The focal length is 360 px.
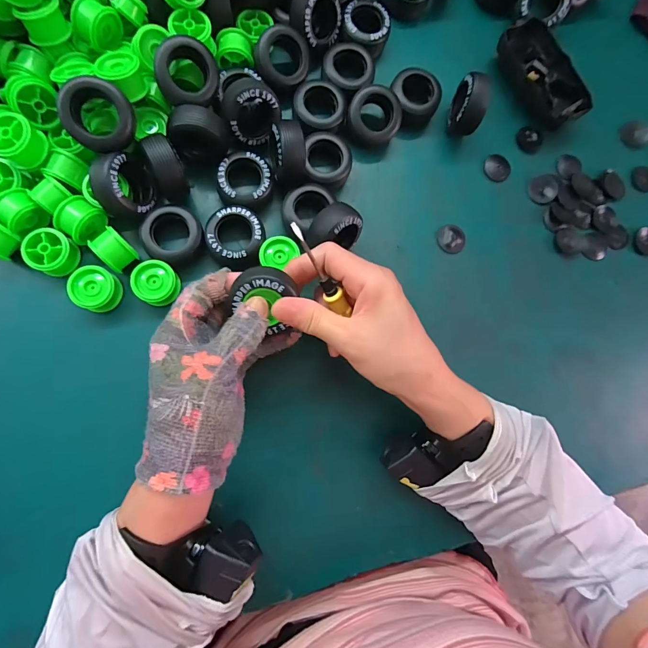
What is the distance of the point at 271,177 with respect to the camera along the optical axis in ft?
1.021

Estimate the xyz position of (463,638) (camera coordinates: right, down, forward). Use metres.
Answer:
(0.082, 0.186, 0.217)

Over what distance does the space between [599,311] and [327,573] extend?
35.6cm

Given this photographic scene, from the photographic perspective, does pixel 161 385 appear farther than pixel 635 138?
No

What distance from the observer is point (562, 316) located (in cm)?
36.6

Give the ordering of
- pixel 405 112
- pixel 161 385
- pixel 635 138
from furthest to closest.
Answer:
pixel 635 138 > pixel 405 112 > pixel 161 385

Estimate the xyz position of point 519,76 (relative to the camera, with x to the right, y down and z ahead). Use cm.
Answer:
(19.6, -25.0, 37.3)

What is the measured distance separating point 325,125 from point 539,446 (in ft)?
1.022

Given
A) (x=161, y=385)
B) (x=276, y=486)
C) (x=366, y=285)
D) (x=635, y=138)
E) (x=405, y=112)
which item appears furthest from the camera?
(x=635, y=138)

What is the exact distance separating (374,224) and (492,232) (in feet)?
0.395

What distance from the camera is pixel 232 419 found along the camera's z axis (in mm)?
232

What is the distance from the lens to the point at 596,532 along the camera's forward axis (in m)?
0.263

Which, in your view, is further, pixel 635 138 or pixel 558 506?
pixel 635 138

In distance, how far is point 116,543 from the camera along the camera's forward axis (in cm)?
20.9

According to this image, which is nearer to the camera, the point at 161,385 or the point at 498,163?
the point at 161,385

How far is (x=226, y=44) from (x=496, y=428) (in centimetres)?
38.3

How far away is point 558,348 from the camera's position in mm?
367

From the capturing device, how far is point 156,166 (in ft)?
0.882

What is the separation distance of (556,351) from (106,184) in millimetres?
427

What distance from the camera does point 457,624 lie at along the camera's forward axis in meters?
0.229

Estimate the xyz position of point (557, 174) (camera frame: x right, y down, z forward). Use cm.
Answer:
(23.8, -15.3, 37.9)

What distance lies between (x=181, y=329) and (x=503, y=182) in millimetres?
339

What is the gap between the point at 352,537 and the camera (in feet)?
1.002
